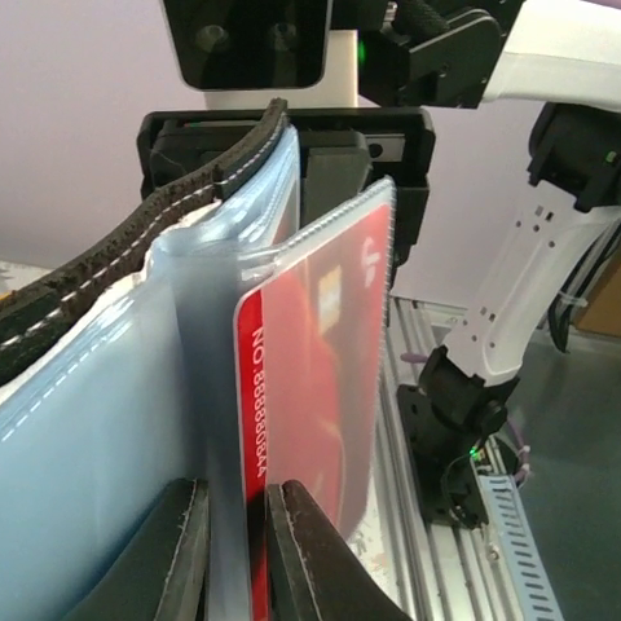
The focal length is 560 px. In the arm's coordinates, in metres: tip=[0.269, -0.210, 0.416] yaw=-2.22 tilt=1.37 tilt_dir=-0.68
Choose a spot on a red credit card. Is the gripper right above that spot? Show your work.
Red credit card: at (308, 317)
Spot straight below the gripper: (239, 511)
Error right in the picture ≈ 0.008 m
Error up in the picture ≈ 0.020 m
Picture right, in the arm's axes = (cos(yaw), sin(yaw)) = (cos(-2.22), sin(-2.22)) = (-0.605, -0.797)
Picture up, in the arm's axes = (-sin(yaw), cos(yaw)) = (0.797, -0.605)
Move = error right × picture right + error up × picture up = 0.008 × (-0.605, -0.797) + 0.020 × (0.797, -0.605) = (0.011, -0.018) m
Goal = tip + move = (0.269, -0.210) + (0.011, -0.018) = (0.280, -0.228) m
Length of the move = √(0.011² + (-0.018)²) = 0.021 m
Lined up (within 0.02 m)? 0.021 ≥ 0.02, so no
